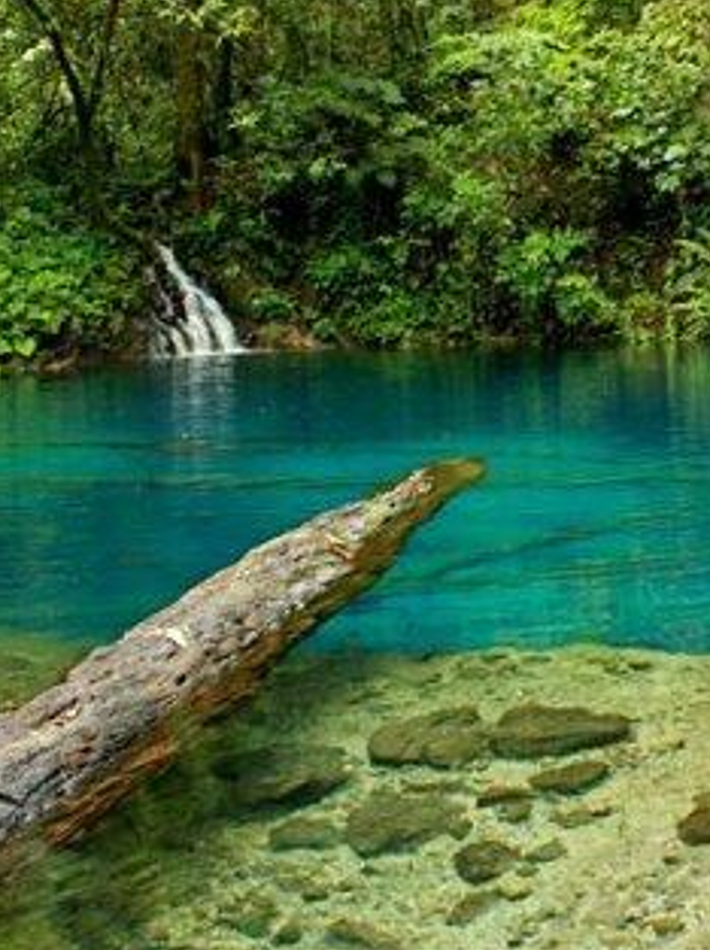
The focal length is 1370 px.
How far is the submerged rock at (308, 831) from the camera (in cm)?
378.1
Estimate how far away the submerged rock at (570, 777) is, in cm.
408.2
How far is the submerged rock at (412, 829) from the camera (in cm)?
383.6
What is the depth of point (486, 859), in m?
3.564
